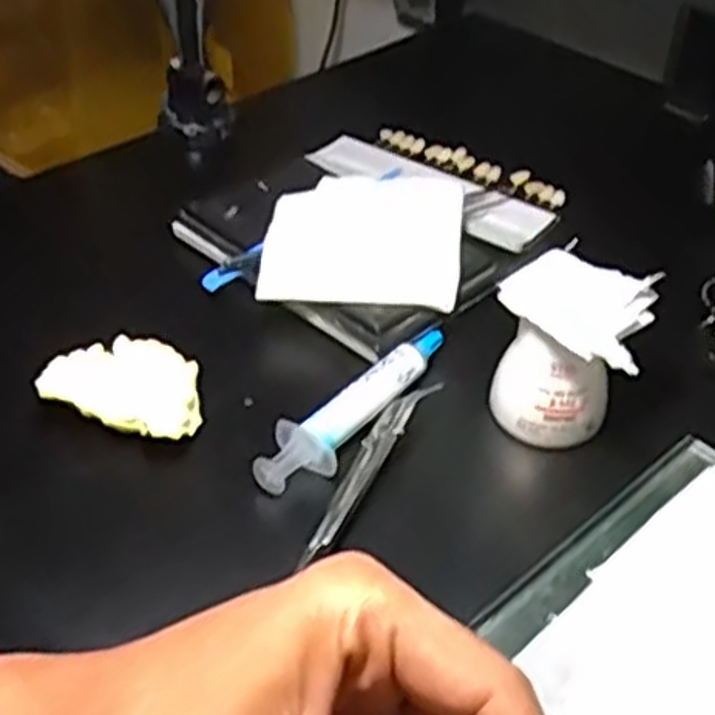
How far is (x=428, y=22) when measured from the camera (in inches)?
29.81

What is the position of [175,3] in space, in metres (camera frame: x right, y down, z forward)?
(-0.105, -0.204, 0.551)

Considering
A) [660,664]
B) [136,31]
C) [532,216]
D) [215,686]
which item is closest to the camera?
[215,686]

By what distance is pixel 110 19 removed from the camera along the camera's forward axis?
0.824 m

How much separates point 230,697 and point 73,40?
74.7cm

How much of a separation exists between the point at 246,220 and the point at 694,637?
30.1 cm

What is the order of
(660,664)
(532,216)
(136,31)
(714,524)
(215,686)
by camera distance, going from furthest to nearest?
(136,31), (532,216), (714,524), (660,664), (215,686)

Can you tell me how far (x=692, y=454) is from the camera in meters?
0.402

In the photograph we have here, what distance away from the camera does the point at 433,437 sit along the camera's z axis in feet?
1.411

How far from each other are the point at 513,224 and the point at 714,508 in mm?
222

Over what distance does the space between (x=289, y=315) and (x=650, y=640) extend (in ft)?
0.748

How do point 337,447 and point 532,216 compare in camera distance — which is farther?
point 532,216

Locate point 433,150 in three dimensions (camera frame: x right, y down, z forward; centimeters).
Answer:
(4.7, -12.9, 59.0)

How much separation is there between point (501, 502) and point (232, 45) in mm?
556

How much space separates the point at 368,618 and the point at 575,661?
0.124 metres

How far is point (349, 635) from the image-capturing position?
0.727 feet

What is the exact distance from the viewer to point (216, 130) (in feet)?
1.998

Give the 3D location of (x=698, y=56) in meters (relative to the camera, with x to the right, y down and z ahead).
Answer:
(0.231, -0.204, 0.633)

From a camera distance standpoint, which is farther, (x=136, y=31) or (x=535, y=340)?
(x=136, y=31)

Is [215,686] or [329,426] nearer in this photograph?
[215,686]

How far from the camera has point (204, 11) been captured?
0.556m

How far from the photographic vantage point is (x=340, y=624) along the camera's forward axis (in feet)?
0.729

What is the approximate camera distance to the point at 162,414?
39.2 centimetres
